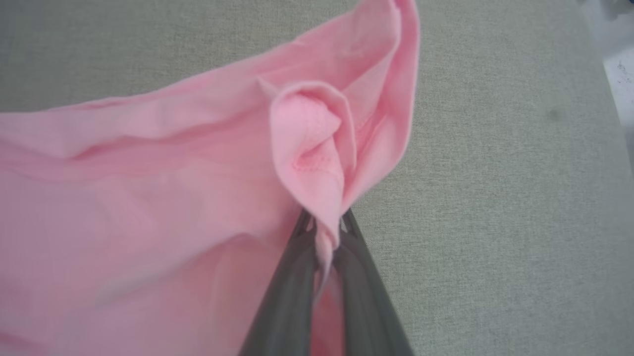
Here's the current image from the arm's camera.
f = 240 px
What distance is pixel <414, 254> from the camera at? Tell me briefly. Roughly 15.5 centimetres from the viewpoint.
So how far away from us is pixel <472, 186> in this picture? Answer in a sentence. Its depth is about 17.1 centimetres.
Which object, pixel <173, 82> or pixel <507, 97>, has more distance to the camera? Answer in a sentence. Pixel <507, 97> is deeper.
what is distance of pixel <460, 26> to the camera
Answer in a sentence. I'd say 20.1 centimetres.
